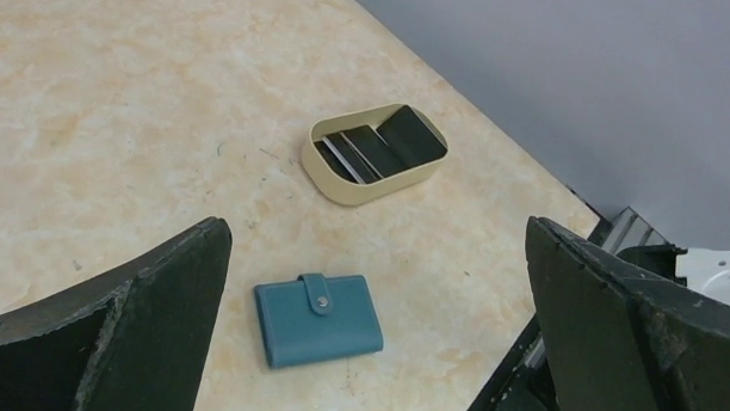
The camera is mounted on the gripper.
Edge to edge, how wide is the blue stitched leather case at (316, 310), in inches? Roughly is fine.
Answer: The breadth of the blue stitched leather case at (316, 310) is about 4 in.
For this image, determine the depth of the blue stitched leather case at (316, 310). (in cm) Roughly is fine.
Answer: Along the camera's viewing axis, the blue stitched leather case at (316, 310) is 45 cm out.
